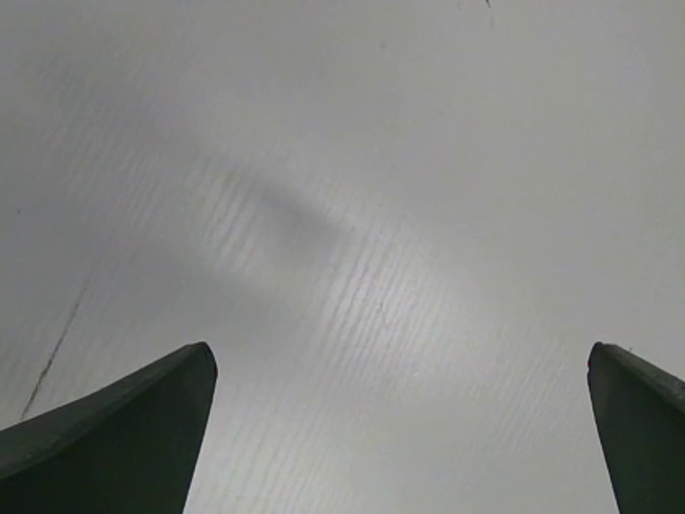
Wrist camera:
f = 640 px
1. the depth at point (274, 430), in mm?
260 mm.
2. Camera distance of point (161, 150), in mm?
239 mm from the camera.
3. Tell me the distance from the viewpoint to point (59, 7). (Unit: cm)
Approximately 22.7 cm.
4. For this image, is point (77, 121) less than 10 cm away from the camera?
No
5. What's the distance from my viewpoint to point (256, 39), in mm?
About 243 mm from the camera.
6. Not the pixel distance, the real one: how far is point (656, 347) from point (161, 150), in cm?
Estimated: 24.7 cm.
